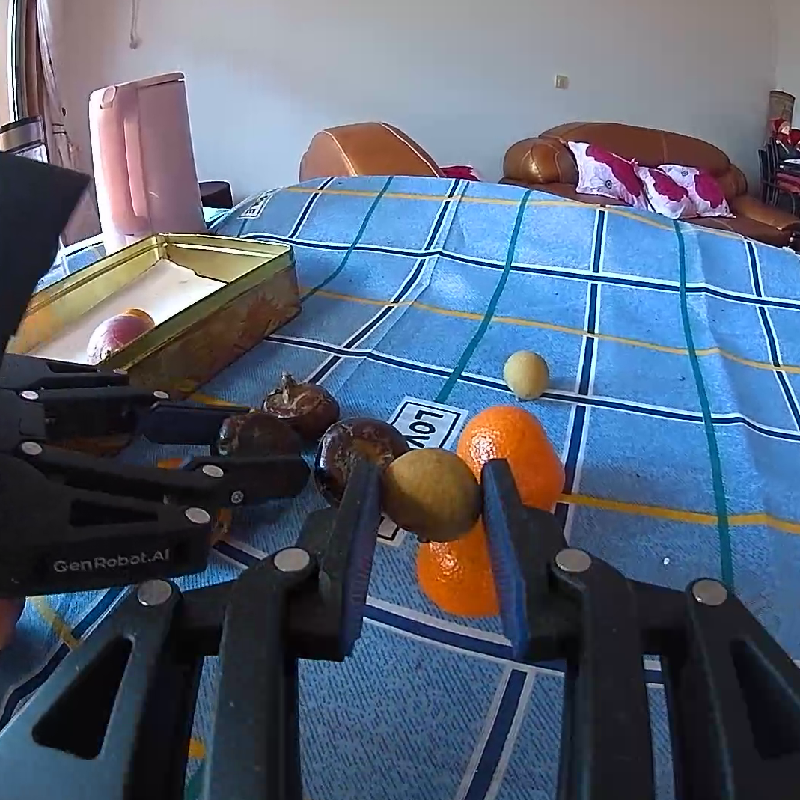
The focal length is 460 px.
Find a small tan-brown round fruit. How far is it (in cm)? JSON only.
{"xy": [431, 495], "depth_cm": 10.9}
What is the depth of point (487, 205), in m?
0.43
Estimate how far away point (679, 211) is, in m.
2.20
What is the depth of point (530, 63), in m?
2.35
